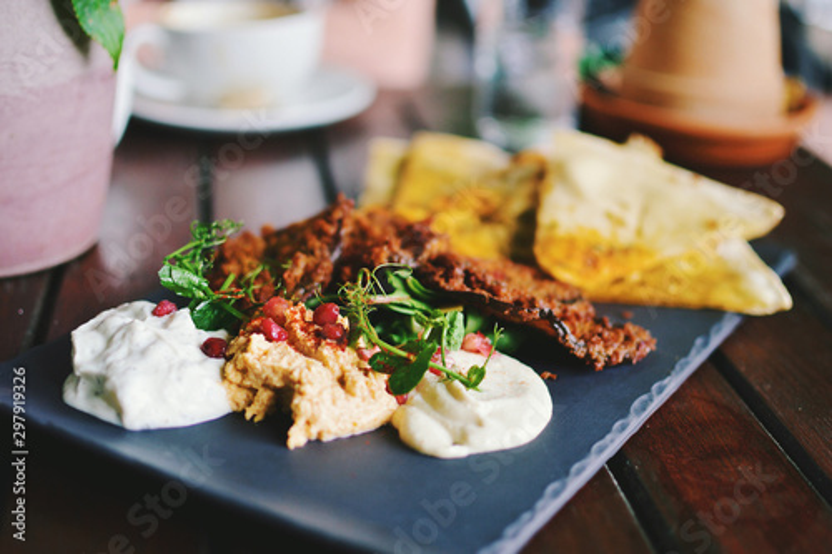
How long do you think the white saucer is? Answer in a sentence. Based on the photo, the length of the white saucer is estimated at 14.6 centimeters.
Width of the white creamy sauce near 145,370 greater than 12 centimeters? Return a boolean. false
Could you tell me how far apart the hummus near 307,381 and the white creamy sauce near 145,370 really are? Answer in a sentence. A straight line from the hummus near 307,381 to the white creamy sauce near 145,370 would be 5.5 centimeters long.
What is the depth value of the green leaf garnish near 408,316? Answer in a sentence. In this image, the depth of the green leaf garnish near 408,316 is roughly 44.0 centimeters.
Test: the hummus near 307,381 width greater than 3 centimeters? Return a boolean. true
